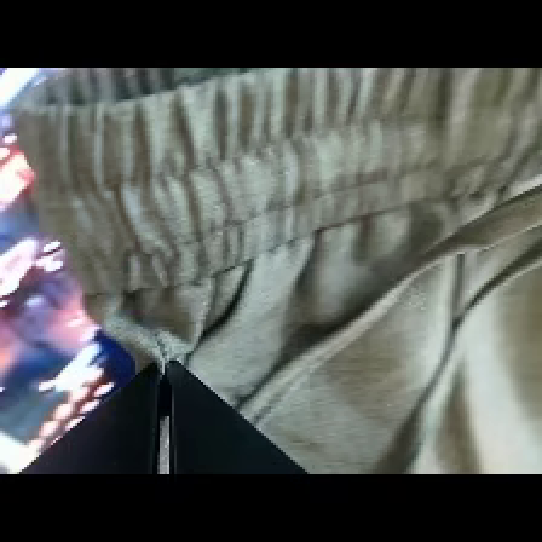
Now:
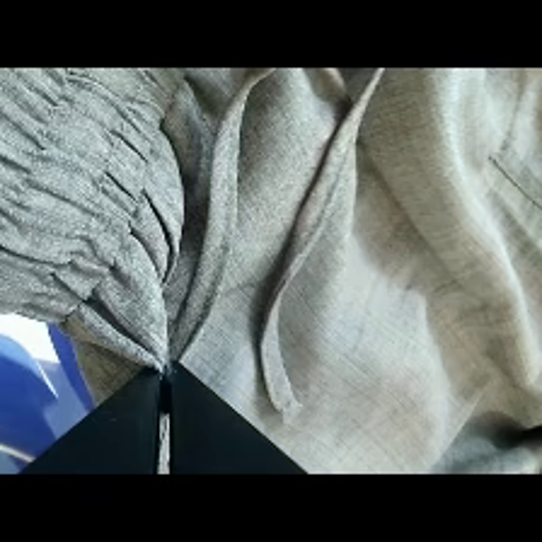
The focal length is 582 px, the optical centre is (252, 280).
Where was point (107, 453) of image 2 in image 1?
on the gripper
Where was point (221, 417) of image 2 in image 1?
on the gripper
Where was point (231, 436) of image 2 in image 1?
on the gripper
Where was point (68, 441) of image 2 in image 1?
on the gripper
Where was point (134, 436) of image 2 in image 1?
on the gripper
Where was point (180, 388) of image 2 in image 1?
on the gripper
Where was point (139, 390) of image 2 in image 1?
on the gripper
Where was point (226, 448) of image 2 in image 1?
on the gripper
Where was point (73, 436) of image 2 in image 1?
on the gripper
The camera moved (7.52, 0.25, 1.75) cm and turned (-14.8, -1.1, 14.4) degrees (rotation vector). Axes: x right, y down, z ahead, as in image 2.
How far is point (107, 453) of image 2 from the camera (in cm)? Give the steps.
Match in image 1: it moves with the camera, so can't triangulate
Estimated depth ≈ 10.5 cm
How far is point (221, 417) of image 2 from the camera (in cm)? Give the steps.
Match in image 1: it moves with the camera, so can't triangulate
Estimated depth ≈ 12.2 cm
